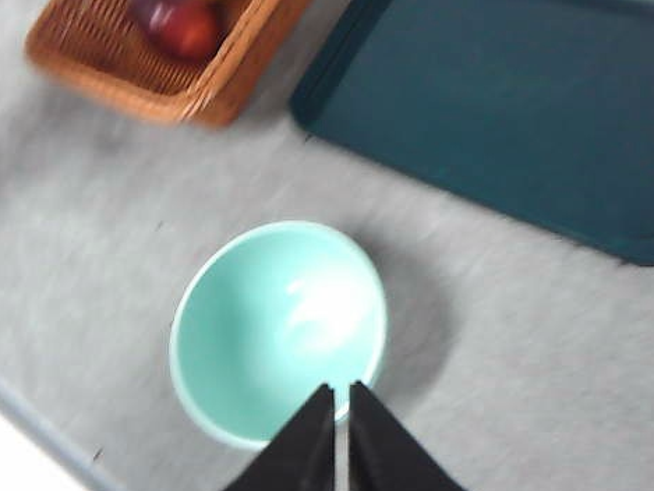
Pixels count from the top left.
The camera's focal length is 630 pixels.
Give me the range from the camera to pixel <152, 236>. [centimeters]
44.7 cm
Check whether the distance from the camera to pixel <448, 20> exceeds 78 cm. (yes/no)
no
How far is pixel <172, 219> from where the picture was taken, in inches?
17.6 in
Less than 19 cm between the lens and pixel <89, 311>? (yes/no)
no
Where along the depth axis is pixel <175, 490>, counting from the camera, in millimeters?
368 mm
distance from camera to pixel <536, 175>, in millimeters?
364 mm
